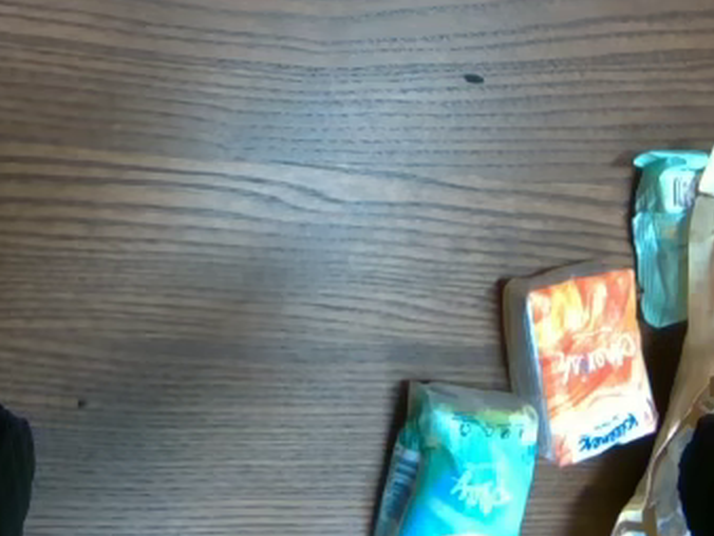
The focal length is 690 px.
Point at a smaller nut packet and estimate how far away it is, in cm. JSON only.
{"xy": [571, 326], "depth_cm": 27.8}
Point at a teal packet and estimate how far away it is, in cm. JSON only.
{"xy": [463, 456], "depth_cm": 25.9}
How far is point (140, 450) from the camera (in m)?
0.264
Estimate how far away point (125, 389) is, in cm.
26.3
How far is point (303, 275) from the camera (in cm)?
27.8
